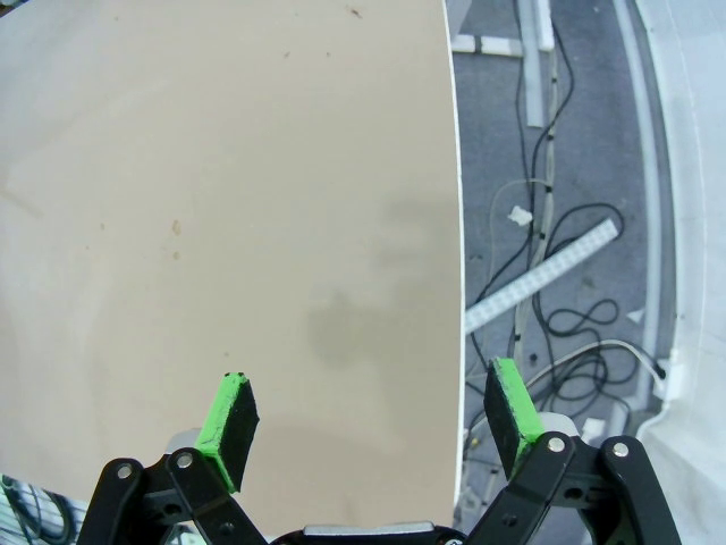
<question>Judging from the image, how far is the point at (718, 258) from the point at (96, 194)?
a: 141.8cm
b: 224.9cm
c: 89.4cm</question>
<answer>a: 141.8cm</answer>
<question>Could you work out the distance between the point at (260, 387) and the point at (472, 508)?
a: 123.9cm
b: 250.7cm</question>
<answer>a: 123.9cm</answer>
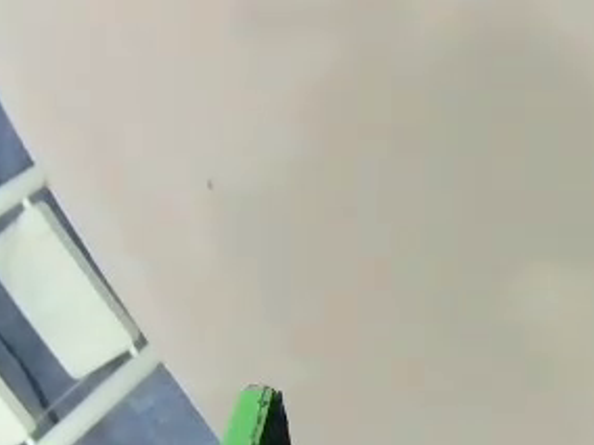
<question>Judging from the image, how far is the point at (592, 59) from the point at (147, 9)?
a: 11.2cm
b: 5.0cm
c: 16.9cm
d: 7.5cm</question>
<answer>c: 16.9cm</answer>
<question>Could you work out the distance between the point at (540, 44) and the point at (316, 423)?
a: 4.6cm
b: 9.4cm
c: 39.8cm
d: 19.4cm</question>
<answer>d: 19.4cm</answer>
